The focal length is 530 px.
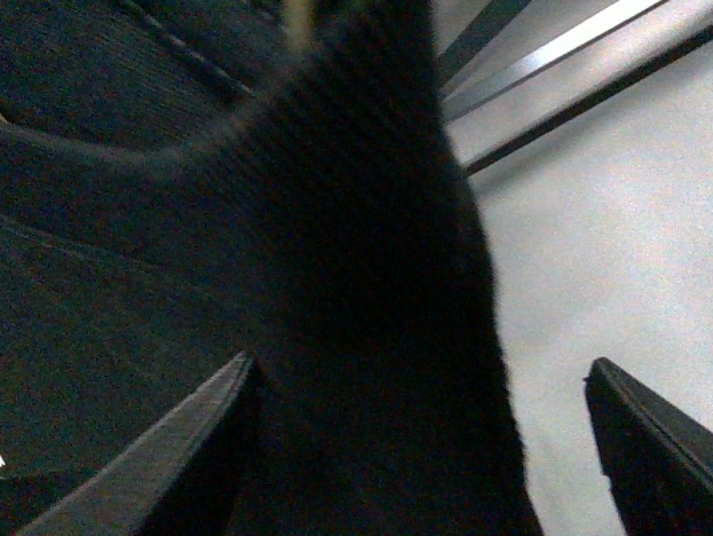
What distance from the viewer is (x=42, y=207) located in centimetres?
9.9

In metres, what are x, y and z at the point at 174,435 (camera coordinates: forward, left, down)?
(0.075, 0.025, 0.023)

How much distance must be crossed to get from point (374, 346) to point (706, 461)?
0.156 ft

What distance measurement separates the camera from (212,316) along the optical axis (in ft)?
0.305

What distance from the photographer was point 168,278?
3.72 inches

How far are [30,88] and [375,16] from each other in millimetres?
74

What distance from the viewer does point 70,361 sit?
0.419ft

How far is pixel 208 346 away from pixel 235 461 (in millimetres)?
24

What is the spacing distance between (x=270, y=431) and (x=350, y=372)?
24 mm

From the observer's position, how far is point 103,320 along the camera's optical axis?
114 millimetres

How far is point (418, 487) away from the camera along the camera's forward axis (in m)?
0.083

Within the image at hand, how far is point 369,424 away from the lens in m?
0.081

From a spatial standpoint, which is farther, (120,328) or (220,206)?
(120,328)

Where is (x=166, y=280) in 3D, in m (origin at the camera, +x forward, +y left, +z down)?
(0.095, 0.034, 0.002)

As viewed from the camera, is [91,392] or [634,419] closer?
[634,419]

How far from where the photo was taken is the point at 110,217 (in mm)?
89

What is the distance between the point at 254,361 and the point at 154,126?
44 millimetres

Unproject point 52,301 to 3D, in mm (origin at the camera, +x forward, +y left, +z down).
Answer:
(119, 68, 7)

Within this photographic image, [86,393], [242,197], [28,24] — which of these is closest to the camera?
[242,197]

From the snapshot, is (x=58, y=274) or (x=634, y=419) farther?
(x=58, y=274)

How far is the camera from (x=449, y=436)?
7.9 centimetres

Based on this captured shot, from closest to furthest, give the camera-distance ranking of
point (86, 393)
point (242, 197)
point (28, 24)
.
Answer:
point (242, 197) < point (28, 24) < point (86, 393)
